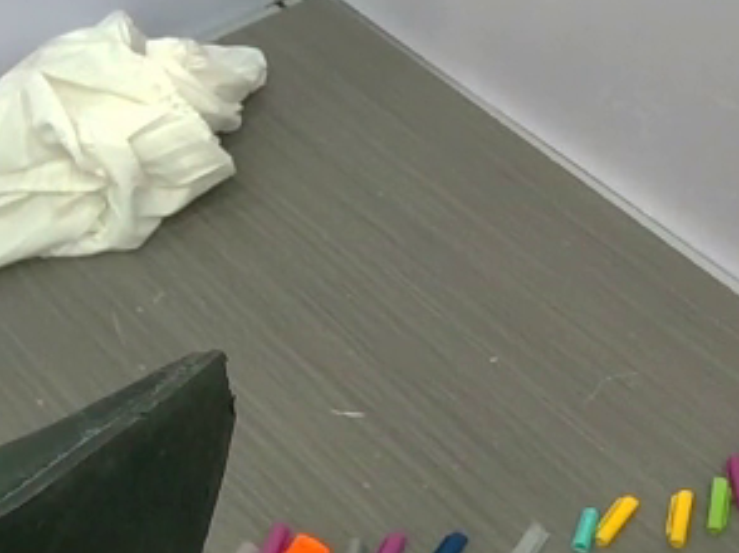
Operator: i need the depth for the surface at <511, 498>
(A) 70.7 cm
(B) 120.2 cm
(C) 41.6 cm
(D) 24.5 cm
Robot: (A) 70.7 cm
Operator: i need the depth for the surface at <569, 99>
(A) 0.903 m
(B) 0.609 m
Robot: (A) 0.903 m
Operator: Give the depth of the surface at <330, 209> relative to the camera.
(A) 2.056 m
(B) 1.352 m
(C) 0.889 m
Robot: (C) 0.889 m
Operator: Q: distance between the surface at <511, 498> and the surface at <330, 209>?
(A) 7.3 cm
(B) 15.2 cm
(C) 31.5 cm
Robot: (C) 31.5 cm
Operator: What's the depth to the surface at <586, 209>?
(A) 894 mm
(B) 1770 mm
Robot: (A) 894 mm
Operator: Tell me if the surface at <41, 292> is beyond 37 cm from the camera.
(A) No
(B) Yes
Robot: (B) Yes
